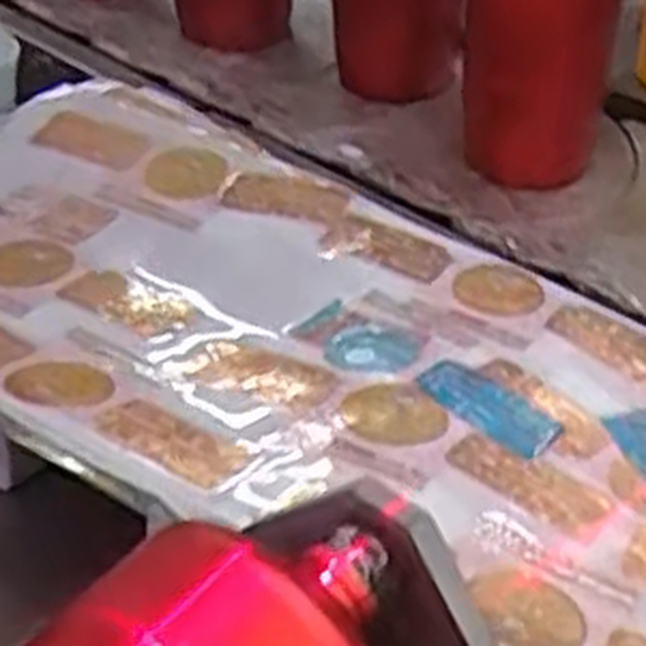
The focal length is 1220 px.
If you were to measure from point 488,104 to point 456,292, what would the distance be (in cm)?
16.9

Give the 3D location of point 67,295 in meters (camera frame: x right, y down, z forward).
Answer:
(-0.107, -0.012, 0.532)

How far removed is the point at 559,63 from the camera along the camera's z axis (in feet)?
2.134

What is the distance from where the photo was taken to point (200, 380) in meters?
0.479

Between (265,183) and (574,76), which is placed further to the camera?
(574,76)

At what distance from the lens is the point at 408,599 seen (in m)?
0.325

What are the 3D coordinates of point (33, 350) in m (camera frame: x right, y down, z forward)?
(-0.113, 0.011, 0.496)

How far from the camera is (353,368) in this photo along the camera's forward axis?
1.600 feet

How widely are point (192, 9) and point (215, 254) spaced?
341 mm

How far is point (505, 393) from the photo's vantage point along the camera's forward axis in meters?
0.471

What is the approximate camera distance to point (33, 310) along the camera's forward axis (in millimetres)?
524

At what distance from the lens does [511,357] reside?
1.609ft

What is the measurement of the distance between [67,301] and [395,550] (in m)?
0.252

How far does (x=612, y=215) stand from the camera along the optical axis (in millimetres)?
668

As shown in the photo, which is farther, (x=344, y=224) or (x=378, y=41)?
(x=378, y=41)

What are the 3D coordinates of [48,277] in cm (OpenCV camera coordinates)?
(-11.8, -1.9, 54.4)

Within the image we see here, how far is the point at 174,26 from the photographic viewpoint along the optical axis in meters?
0.830

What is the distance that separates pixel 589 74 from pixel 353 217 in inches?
7.21

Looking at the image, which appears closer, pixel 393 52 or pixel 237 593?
pixel 237 593

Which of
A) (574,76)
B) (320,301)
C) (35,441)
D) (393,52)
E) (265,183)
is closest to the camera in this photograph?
(35,441)

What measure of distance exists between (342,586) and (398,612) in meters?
0.026

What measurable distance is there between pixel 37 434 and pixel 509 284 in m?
0.216

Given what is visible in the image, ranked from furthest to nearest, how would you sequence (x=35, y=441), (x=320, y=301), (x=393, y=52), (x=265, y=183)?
(x=393, y=52)
(x=265, y=183)
(x=320, y=301)
(x=35, y=441)
